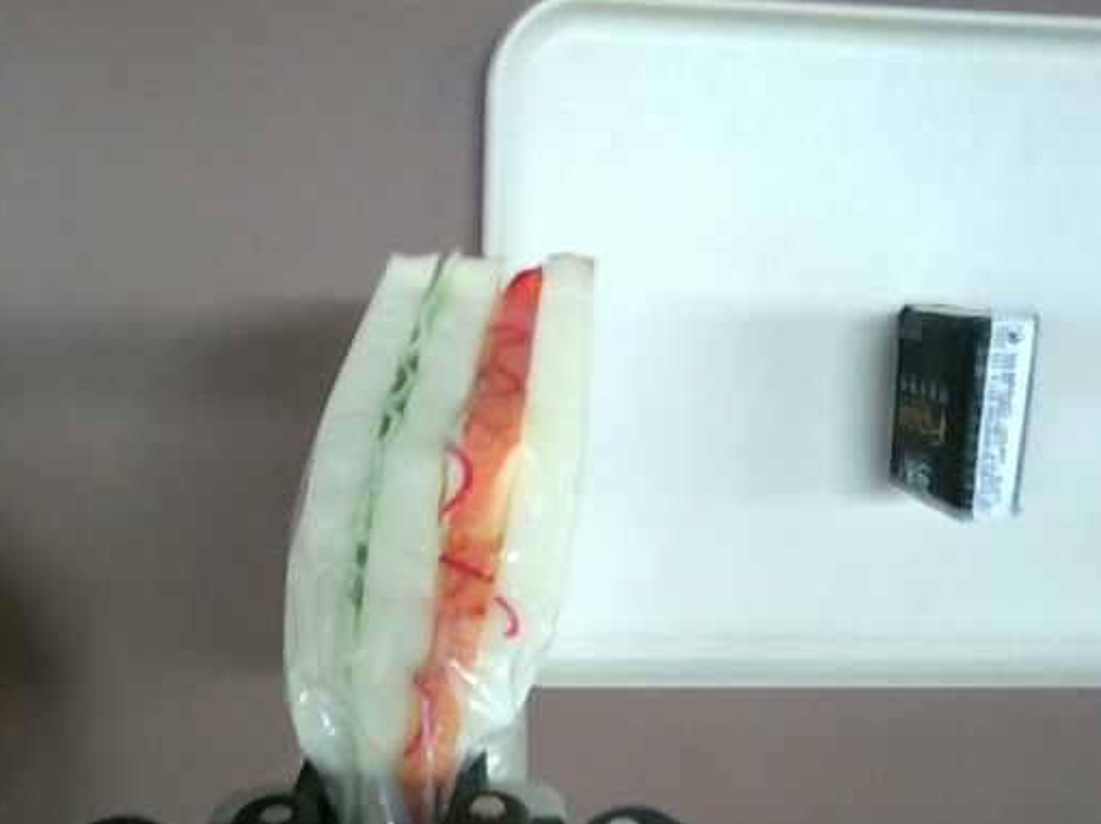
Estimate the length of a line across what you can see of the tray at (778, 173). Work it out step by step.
Physical size ~ 28.0 cm
Opposite edges: (840, 7), (840, 684)
Size in the image = 684 - 7 = 677 px
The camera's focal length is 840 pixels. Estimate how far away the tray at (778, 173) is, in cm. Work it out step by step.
Distance from the camera = focal length * physical size / size in the image = 840 * 28.0 / 677 = 34.7 cm
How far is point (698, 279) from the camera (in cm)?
33.4
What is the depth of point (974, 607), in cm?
37.4
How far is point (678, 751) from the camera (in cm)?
38.3
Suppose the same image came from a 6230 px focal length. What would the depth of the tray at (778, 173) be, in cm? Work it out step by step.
Distance from the camera = focal length * physical size / size in the image = 6230 * 28.0 / 677 = 257.7 cm
